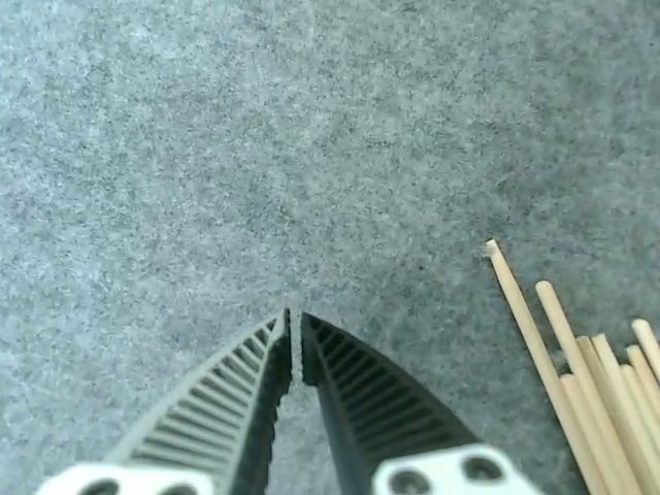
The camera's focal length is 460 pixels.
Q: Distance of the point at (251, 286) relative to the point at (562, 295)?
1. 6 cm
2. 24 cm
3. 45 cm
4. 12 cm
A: 4
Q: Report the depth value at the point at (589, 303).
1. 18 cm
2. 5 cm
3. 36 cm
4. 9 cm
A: 1
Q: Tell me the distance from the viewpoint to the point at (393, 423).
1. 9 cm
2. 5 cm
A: 1
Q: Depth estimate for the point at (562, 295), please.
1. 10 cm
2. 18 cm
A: 2
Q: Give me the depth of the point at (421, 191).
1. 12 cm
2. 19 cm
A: 2
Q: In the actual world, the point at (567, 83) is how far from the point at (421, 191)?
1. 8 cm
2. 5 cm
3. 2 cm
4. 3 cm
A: 1
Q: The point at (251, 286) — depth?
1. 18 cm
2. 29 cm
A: 1
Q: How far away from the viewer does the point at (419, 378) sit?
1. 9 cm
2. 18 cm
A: 2
